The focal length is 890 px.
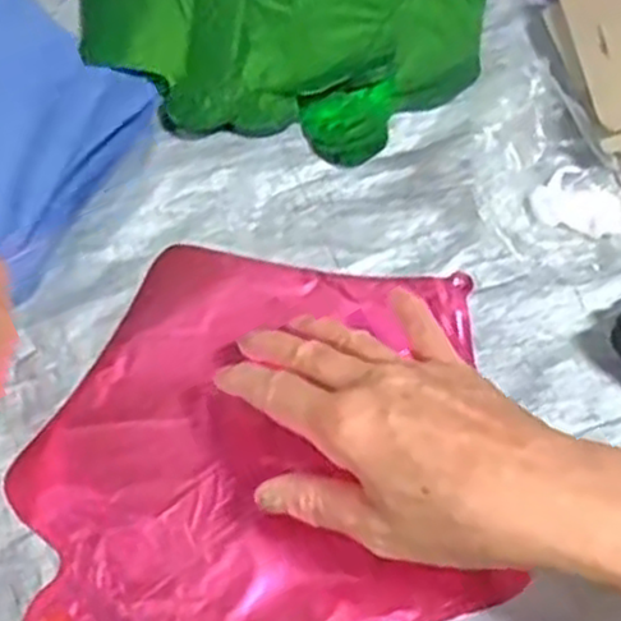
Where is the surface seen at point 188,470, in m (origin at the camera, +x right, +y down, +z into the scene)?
(-0.060, 0.078, 0.431)

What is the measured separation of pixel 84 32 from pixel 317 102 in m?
0.15

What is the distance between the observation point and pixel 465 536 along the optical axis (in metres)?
0.33

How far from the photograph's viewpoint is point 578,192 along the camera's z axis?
0.51 metres

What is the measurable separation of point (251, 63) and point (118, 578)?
31.5 centimetres

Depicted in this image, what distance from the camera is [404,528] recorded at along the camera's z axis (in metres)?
0.34

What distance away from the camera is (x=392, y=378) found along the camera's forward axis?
1.183 feet

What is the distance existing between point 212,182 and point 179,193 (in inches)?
0.80

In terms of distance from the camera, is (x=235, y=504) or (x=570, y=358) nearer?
(x=235, y=504)

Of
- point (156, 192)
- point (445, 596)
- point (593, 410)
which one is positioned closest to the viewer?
point (445, 596)

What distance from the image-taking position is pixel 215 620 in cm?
39.8

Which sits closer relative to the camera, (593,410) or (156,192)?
(593,410)

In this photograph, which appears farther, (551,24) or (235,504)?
(551,24)

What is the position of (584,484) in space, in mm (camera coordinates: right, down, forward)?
(98, 63, 323)

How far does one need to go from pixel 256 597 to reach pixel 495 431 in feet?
0.47

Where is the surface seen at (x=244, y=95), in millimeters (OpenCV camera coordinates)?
(-40, -129, 540)

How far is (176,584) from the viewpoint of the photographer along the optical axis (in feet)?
1.33

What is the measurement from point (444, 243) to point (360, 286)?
0.06m

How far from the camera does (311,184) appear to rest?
51.9 centimetres

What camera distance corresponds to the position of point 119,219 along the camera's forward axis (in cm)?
50.3

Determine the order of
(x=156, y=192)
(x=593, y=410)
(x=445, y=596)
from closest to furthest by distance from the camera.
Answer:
(x=445, y=596) < (x=593, y=410) < (x=156, y=192)

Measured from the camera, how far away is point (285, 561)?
1.357 ft

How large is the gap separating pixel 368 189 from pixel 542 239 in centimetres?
10.1
